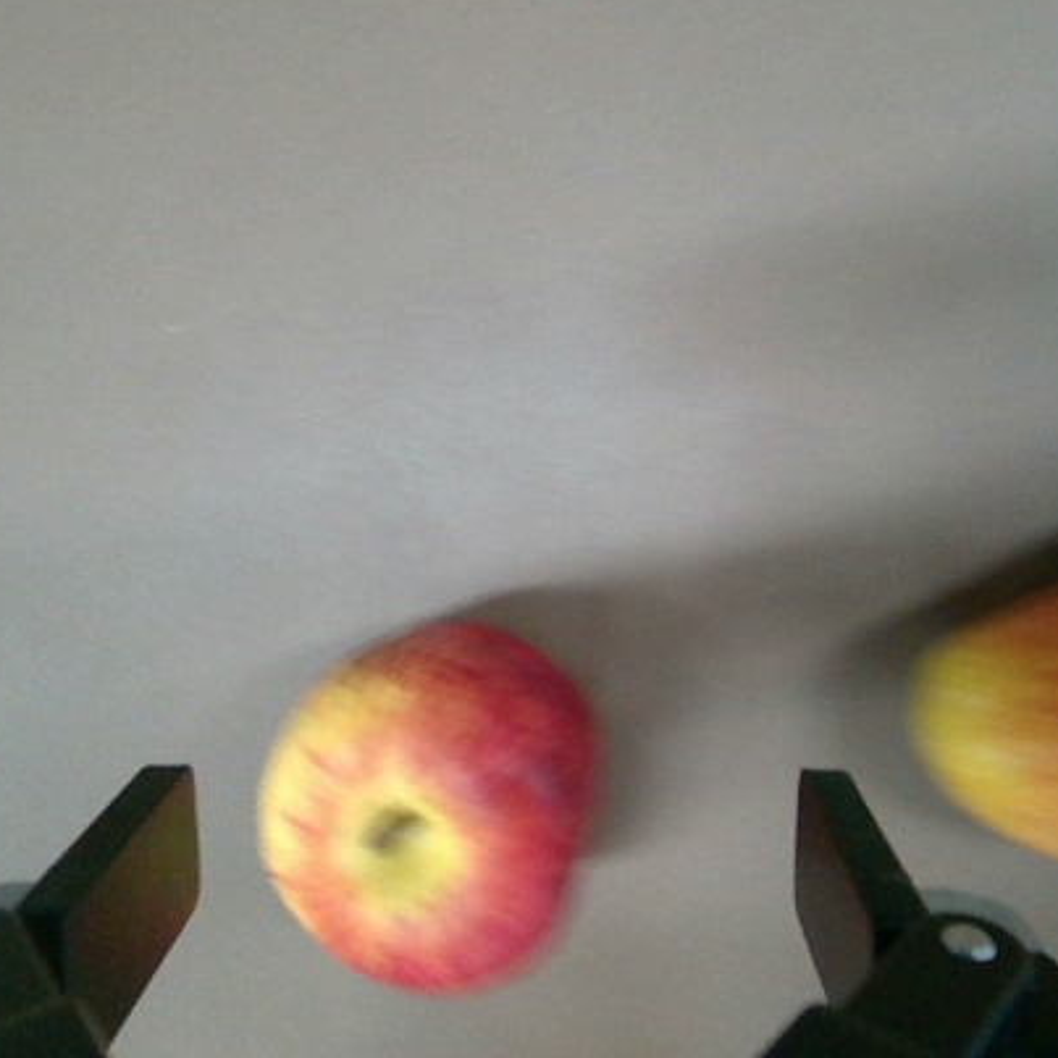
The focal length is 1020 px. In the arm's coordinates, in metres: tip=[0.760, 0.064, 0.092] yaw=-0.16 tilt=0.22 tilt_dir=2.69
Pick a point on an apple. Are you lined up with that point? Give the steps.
Apple: at (431, 781)
Where the gripper would land: (553, 739)
Error right in the picture ≈ -0.021 m
Error up in the picture ≈ -0.005 m
Picture right, in the arm's axes = (cos(yaw), sin(yaw)) = (cos(-0.16), sin(-0.16)) = (0.987, -0.159)
Picture up, in the arm's axes = (-sin(yaw), cos(yaw)) = (0.159, 0.987)
Move = error right * picture right + error up * picture up = -0.021 * (0.987, -0.159) + (-0.005) * (0.159, 0.987) = (-0.022, -0.002) m
Goal = tip + move = (0.760, 0.064) + (-0.022, -0.002) = (0.738, 0.062) m
Length of the move = sqrt((-0.022)^2 + (-0.002)^2) = 0.022 m
Lined up (within 0.02 m)? 0.022 >= 0.02, so no
